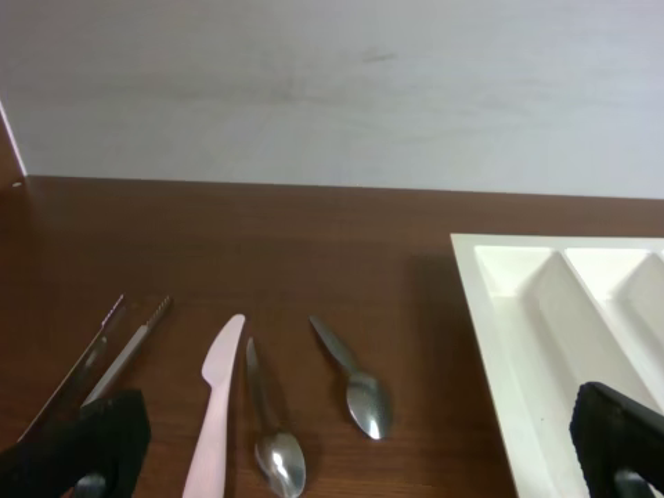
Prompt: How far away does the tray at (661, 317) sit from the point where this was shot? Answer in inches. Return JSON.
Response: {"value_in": 14.3}

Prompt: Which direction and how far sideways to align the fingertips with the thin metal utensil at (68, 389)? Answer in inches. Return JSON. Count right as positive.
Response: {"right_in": -8.1}

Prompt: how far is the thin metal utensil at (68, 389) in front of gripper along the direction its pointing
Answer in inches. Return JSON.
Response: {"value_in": 6.5}

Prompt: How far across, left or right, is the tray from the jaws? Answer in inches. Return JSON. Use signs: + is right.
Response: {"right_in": 9.6}

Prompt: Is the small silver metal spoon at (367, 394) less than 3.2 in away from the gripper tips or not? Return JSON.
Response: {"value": false}

